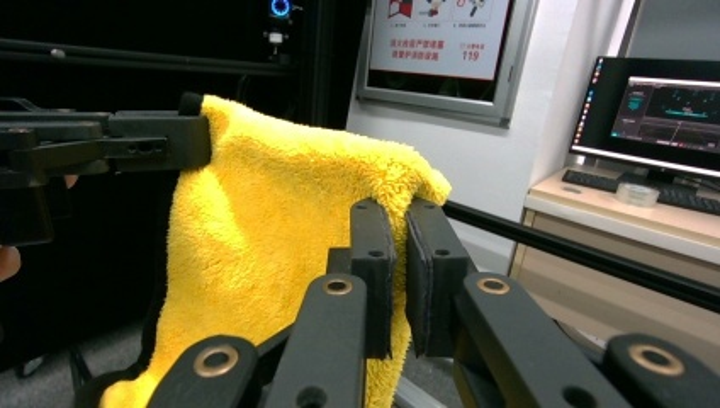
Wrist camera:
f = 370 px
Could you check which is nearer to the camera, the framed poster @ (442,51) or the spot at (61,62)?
The spot at (61,62)

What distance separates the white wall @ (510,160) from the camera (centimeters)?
About 117.2 cm

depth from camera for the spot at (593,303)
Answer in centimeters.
About 113.8 cm

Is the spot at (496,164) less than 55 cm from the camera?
No

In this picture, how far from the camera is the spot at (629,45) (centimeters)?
About 141.9 cm

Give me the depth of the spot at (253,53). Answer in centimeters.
About 121.9 cm

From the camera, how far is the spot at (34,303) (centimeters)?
About 113.9 cm

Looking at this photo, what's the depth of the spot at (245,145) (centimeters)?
About 17.0 cm

